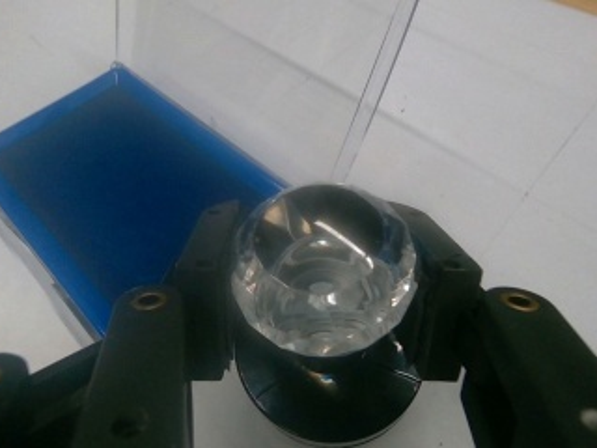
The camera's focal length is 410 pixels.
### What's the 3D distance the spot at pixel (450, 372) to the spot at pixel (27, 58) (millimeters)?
about 274 millimetres

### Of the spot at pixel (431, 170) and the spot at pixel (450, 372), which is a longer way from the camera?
the spot at pixel (431, 170)

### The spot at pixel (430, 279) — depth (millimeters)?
about 80 millimetres

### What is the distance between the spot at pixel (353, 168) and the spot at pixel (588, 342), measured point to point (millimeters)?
about 107 millimetres

